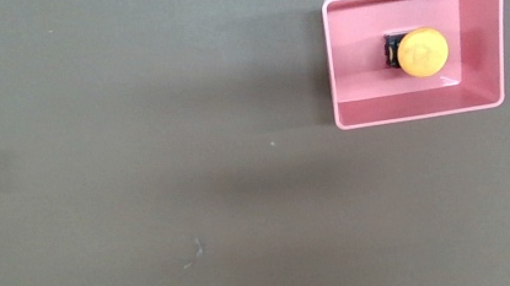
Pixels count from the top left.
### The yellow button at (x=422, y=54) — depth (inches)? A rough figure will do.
Roughly 15 in.

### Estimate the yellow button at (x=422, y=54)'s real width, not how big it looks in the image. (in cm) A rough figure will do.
It's about 4 cm across.

